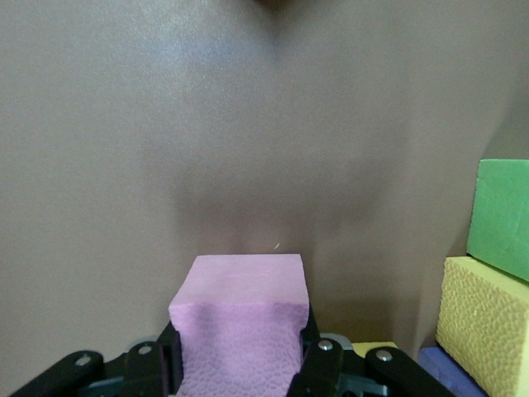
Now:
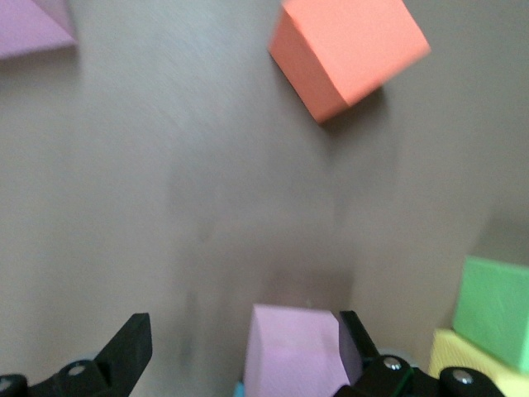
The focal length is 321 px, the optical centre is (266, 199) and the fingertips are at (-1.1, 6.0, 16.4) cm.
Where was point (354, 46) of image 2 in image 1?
out of view
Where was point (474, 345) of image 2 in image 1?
[496, 271]
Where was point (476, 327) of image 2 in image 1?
[498, 248]
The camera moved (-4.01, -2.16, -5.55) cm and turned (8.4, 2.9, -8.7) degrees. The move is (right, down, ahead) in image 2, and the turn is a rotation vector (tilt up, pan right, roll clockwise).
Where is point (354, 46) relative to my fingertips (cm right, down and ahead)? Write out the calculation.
Match in image 1: out of view, so can't triangulate
Depth ≈ 17.1 cm
Right of the camera ≈ 4.8 cm
Down from the camera ≈ -8.3 cm
Offset = (right, down, depth) - fingertips = (4.8, -8.3, 17.1) - (-1.1, 6.0, 16.4) = (5.9, -14.3, 0.7) cm
Between the fingers? no
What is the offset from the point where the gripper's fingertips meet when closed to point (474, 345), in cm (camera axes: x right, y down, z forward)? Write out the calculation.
Match in image 1: (496, 271)
Lens distortion: small
Without the rotation = (496, 271) rotated by (-8.4, -2.9, 8.7) degrees = (466, 353)
Disparity in x = 466 - 474 = -8 px, too small to triangulate
Depth ≈ 23.1 cm
Right of the camera ≈ 15.2 cm
Down from the camera ≈ 10.6 cm
Offset = (right, down, depth) - fingertips = (15.2, 10.6, 23.1) - (-1.1, 6.0, 16.4) = (16.3, 4.6, 6.7) cm
Between the fingers? no
